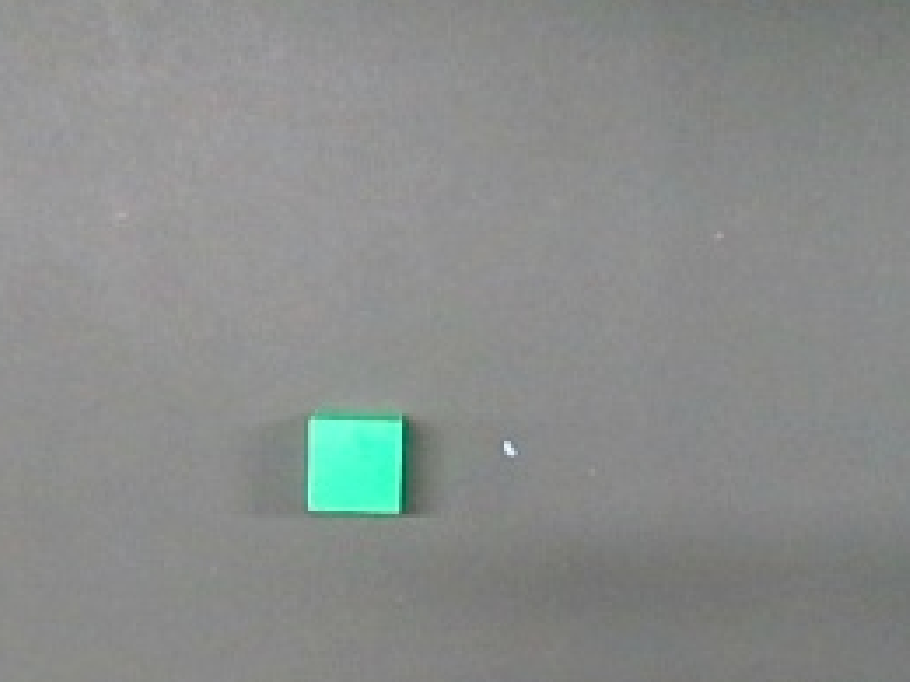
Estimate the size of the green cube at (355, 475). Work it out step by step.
Real span ≈ 3.7 cm
Edge pixels: (355, 414), (355, 512)
Span in pixels = 512 - 414 = 98 px
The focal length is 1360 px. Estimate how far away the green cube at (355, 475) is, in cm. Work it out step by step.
Distance = focal length × real span / span in pixels = 1360 × 3.7 / 98 = 51.3 cm
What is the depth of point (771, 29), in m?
0.510
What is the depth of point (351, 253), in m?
0.534
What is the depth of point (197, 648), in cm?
56.2
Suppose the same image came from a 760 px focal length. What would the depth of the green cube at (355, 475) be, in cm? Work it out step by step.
Distance = focal length × real span / span in pixels = 760 × 3.7 / 98 = 28.7 cm
